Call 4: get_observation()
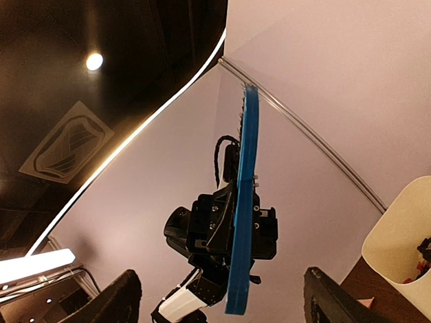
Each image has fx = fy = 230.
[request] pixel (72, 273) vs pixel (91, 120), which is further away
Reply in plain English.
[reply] Pixel (91, 120) is farther.
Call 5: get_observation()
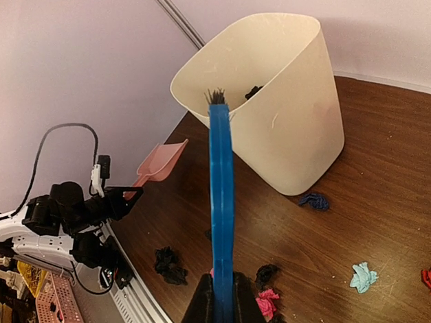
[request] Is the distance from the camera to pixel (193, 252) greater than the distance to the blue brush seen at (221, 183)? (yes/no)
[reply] Yes
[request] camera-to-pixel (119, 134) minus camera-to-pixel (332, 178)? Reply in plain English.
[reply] The gap is 333 mm.
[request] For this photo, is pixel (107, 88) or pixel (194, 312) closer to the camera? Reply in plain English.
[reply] Pixel (194, 312) is closer to the camera.
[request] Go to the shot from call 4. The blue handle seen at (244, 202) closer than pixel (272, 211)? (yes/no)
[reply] Yes
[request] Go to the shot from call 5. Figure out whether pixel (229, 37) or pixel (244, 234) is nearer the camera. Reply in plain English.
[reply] Going with pixel (229, 37).
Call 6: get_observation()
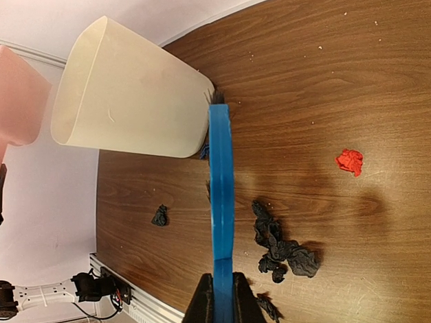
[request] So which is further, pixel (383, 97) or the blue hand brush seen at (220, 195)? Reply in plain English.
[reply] Pixel (383, 97), I'd say.
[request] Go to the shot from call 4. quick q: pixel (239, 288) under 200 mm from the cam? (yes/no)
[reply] Yes
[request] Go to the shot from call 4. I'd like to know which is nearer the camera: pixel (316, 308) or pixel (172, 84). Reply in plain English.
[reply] That's pixel (316, 308).
